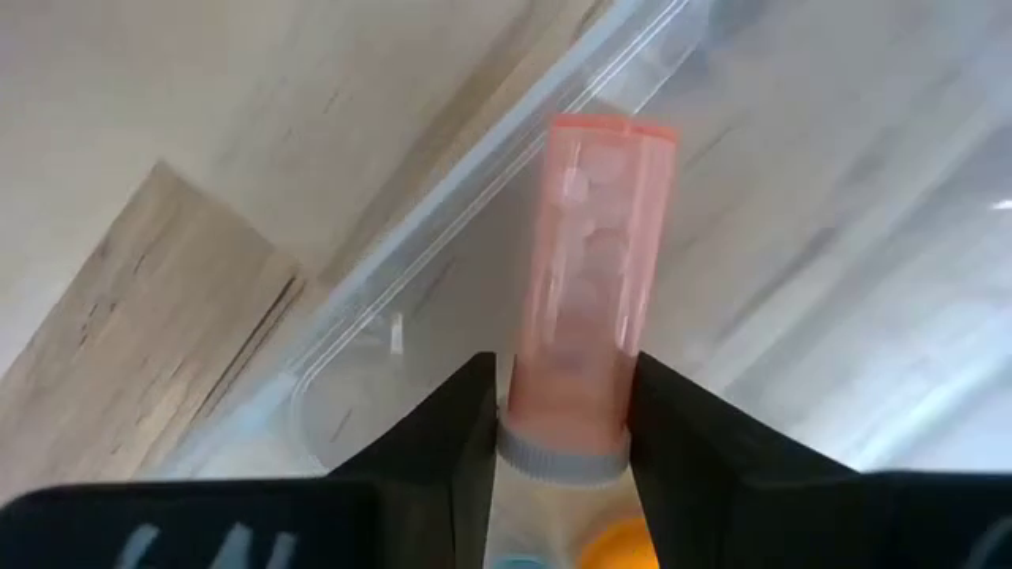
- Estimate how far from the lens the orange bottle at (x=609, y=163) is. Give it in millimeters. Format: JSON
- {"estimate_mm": 84}
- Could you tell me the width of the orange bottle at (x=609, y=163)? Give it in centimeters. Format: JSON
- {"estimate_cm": 2.0}
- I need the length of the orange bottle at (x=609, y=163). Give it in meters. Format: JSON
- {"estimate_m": 0.062}
